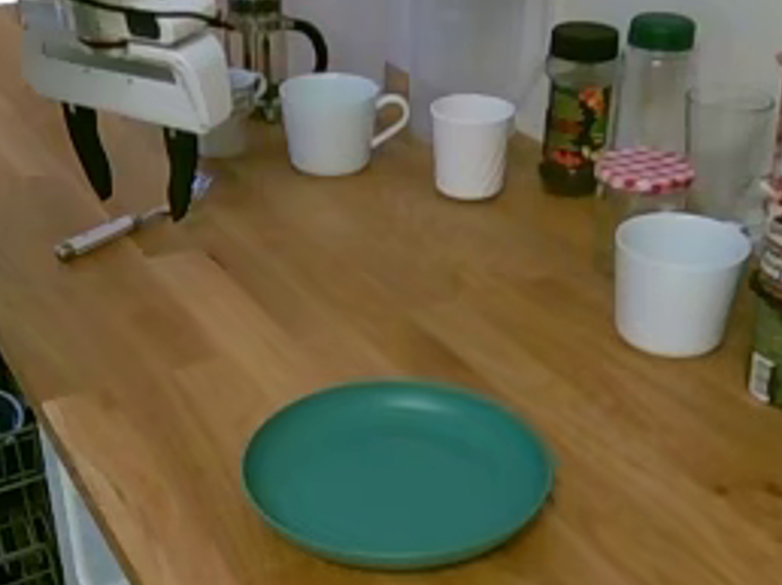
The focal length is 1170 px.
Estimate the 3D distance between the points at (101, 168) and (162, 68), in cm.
15.2
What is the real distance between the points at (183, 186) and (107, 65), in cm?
11.8
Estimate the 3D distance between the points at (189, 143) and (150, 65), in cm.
7.8
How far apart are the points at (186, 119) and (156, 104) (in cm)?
3.1
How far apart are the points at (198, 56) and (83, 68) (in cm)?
12.2
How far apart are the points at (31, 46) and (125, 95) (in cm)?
10.2
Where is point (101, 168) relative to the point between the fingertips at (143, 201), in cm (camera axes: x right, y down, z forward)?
-3.8, -3.0, -0.5
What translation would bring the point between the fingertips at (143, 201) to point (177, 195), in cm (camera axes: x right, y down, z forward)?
3.7, 0.3, -4.3
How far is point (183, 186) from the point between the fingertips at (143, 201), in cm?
6.1
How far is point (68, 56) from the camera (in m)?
0.991
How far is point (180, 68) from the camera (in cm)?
92.1
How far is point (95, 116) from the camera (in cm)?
103.6
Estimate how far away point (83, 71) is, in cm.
98.8
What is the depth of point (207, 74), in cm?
93.5
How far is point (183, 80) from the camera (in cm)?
93.0
